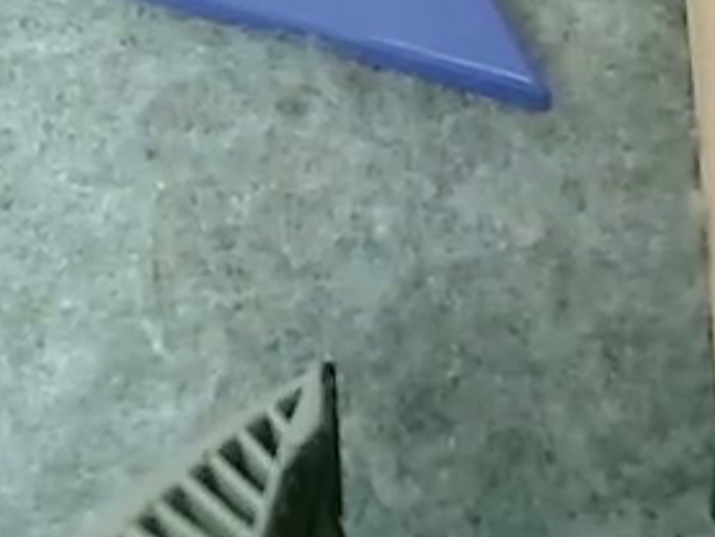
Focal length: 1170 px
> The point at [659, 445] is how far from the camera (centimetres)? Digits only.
11.8
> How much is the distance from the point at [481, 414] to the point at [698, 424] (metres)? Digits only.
0.023
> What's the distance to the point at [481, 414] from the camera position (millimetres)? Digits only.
120
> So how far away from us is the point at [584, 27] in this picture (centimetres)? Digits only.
12.9
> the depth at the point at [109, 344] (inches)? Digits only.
4.9
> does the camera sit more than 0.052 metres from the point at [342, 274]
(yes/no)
Yes
